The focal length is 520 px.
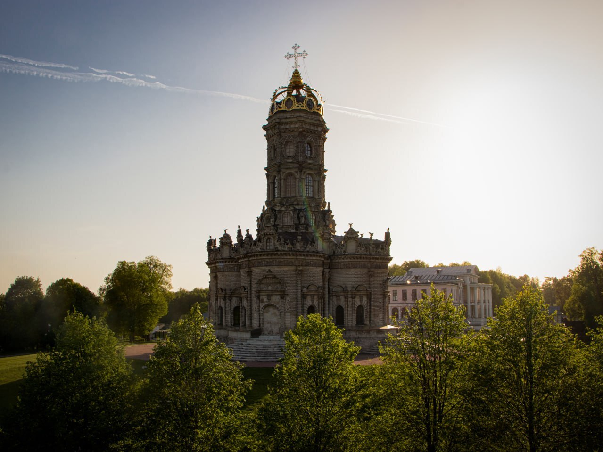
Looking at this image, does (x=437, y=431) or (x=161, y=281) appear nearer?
(x=437, y=431)

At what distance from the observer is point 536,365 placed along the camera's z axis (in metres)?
17.7

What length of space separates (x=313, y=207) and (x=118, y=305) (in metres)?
31.1

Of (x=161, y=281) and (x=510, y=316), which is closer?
(x=510, y=316)

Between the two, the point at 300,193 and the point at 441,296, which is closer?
the point at 441,296

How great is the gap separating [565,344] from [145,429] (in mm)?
15029

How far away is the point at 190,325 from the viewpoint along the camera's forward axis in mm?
19096

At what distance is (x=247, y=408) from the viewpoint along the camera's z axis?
2552cm

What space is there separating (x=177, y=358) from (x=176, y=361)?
0.41ft

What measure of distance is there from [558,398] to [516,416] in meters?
1.51

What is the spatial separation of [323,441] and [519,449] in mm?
6331

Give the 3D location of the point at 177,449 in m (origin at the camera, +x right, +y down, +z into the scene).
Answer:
(-3.96, 7.18, 16.63)

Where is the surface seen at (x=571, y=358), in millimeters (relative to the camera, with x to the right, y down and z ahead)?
(9303, 4561, 17855)

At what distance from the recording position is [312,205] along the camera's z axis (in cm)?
5075

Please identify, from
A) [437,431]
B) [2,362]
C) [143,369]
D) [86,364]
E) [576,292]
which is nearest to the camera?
[437,431]

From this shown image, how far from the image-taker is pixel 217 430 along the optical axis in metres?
17.1

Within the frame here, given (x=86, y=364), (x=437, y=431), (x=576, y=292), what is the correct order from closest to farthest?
(x=437, y=431) < (x=86, y=364) < (x=576, y=292)

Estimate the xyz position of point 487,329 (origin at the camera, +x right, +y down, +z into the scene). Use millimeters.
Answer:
(6884, 3825, 19216)

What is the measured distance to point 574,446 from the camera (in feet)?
53.5

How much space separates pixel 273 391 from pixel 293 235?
2900 cm

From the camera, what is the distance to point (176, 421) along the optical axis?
1727cm

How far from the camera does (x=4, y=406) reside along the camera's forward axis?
27805 millimetres

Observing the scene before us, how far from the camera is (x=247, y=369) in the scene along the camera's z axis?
36.2 m
